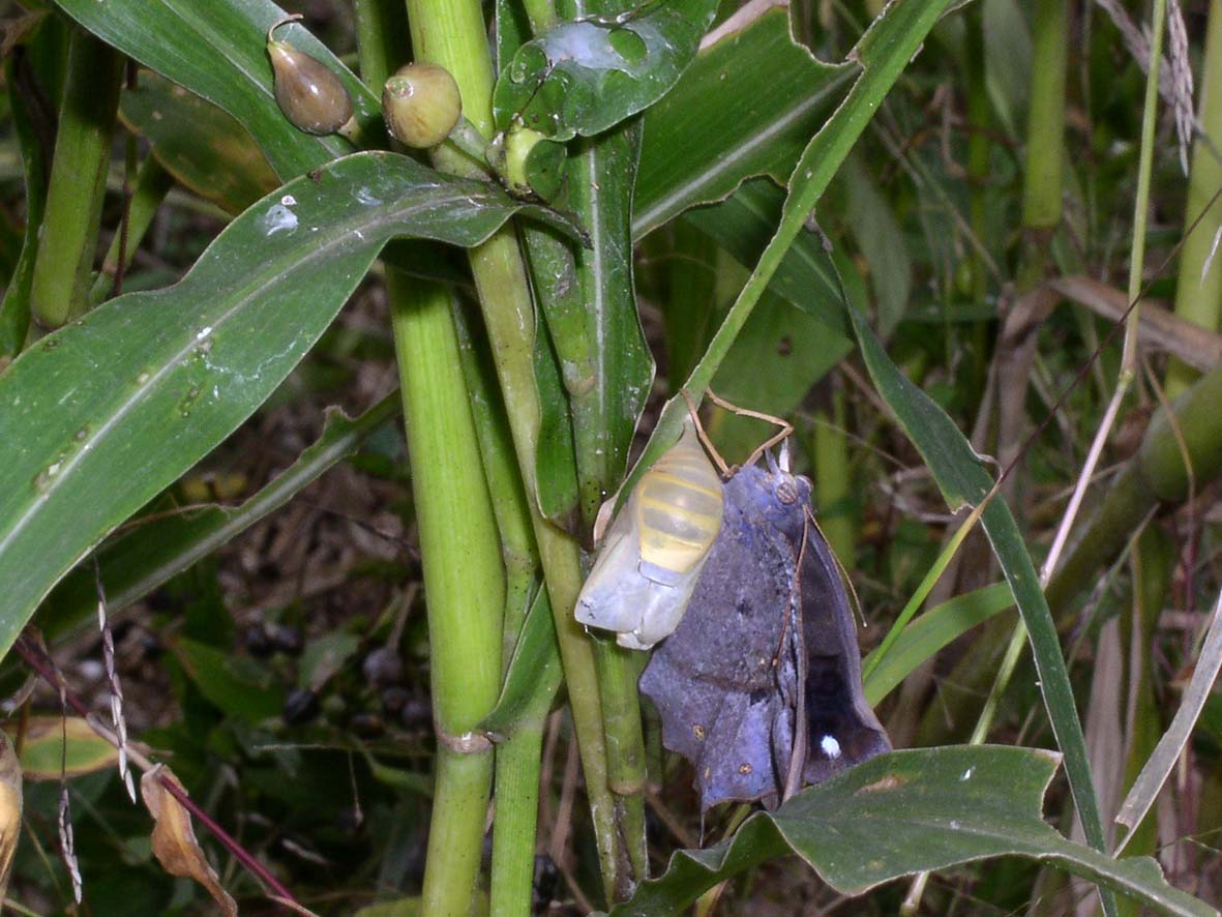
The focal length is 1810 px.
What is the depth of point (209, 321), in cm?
16.8
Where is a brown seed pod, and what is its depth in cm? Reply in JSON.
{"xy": [307, 88], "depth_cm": 18.3}
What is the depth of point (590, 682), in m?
0.19
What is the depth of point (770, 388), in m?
0.29
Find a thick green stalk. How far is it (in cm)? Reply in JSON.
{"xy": [77, 181], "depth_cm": 22.9}
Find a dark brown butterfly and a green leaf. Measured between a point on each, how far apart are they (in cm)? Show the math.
Dark brown butterfly: at (765, 654), depth ~ 19.5 cm
Green leaf: at (1006, 546), depth ~ 19.1 cm
Gap across the image ~ 2.8 cm
Depth gap = 19.5 - 19.1 = 0.4 cm
Straight-line distance = sqrt(gap across the image**2 + depth gap**2) = sqrt(2.8**2 + 0.4**2) = 2.8 cm
